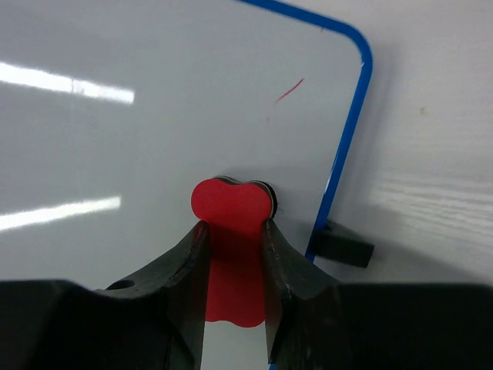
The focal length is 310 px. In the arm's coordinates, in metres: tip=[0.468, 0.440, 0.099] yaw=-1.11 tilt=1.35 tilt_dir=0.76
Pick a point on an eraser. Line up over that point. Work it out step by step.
Eraser: pixel (231, 206)
Spot straight below the gripper: (237, 226)
Error right in the picture ≈ 0.014 m
Error up in the picture ≈ 0.004 m
Picture right, in the arm's axes = (cos(yaw), sin(yaw)) = (cos(-1.11), sin(-1.11)) = (0.445, -0.896)
Picture up, in the arm's axes = (-sin(yaw), cos(yaw)) = (0.896, 0.445)
Move = error right * picture right + error up * picture up = 0.014 * (0.445, -0.896) + 0.004 * (0.896, 0.445) = (0.010, -0.011) m
Target = tip + move = (0.468, 0.440) + (0.010, -0.011) = (0.478, 0.429) m
Distance to move = sqrt(0.010^2 + (-0.011)^2) = 0.015 m
Lined up already (within 0.02 m)? 0.015 < 0.02, so yes
